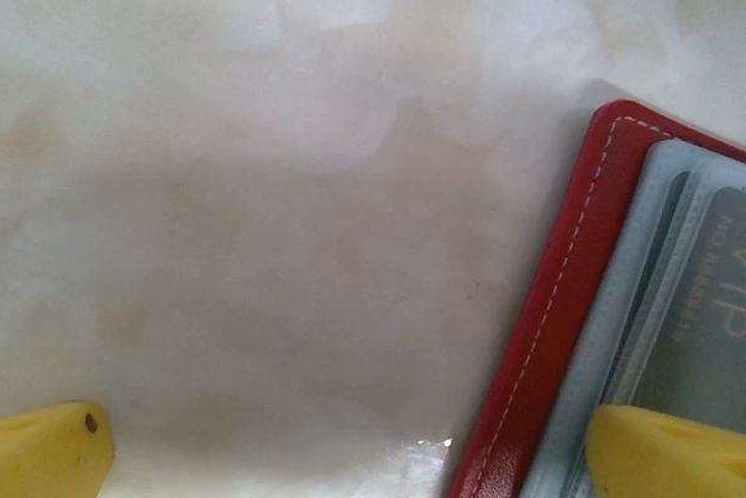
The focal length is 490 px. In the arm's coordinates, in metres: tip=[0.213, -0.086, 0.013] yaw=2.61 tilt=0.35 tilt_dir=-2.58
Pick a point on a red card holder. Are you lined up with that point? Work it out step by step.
Red card holder: pixel (624, 130)
Going straight down, the gripper lands at: (342, 413)
Offset right in the picture ≈ 0.052 m
Offset up in the picture ≈ 0.056 m
Picture right, in the arm's axes = (cos(yaw), sin(yaw)) = (cos(2.61), sin(2.61)) = (-0.862, 0.507)
Picture up, in the arm's axes = (-sin(yaw), cos(yaw)) = (-0.507, -0.862)
Move = offset right × picture right + offset up × picture up = 0.052 × (-0.862, 0.507) + 0.056 × (-0.507, -0.862) = (-0.073, -0.022) m
Target = tip + move = (0.213, -0.086) + (-0.073, -0.022) = (0.140, -0.108) m
Length of the move = √((-0.073)² + (-0.022)²) = 0.076 m
Lined up (within 0.02 m)? 0.076 ≥ 0.02, so no
